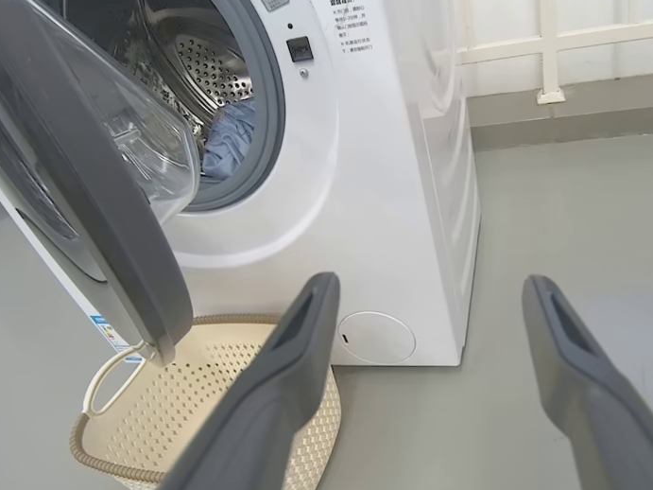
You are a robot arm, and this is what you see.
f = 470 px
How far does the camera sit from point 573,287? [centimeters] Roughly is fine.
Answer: around 70 cm
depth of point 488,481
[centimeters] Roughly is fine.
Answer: around 50 cm
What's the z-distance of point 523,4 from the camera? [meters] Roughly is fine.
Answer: around 1.04 m
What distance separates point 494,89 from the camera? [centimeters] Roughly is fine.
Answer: around 121 cm
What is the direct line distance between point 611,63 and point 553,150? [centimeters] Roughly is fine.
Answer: around 31 cm
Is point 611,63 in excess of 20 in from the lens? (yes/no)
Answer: yes
